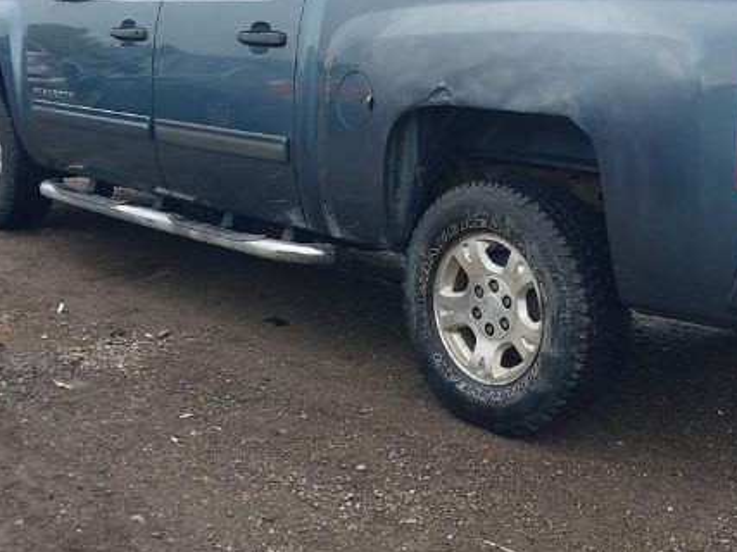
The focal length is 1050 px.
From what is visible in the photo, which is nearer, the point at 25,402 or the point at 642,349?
the point at 25,402

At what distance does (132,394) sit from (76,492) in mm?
733

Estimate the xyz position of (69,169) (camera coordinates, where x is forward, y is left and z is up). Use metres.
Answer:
(5.45, 1.48, 0.54)

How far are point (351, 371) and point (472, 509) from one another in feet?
3.71

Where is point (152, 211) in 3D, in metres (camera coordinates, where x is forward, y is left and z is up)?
(4.79, 0.95, 0.29)

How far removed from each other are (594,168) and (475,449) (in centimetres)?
96

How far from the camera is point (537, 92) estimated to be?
3047 millimetres

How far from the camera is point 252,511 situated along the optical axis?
295 cm

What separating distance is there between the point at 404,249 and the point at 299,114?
24.5 inches

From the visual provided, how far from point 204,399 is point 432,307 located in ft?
2.76

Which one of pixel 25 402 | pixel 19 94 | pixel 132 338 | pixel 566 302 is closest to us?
pixel 566 302

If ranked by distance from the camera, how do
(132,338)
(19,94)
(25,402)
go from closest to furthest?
(25,402) → (132,338) → (19,94)

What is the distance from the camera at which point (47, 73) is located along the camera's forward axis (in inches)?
209

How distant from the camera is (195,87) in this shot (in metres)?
4.32

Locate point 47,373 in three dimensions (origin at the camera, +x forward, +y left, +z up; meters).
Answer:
(3.92, 1.13, -0.34)

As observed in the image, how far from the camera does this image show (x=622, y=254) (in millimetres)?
2964

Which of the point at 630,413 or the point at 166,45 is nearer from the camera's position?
the point at 630,413

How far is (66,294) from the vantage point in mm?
4927

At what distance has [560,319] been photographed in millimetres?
3110

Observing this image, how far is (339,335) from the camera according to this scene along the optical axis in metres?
4.41

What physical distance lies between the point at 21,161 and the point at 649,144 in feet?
13.0

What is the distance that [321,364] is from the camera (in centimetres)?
407

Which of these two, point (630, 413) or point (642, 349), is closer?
point (630, 413)
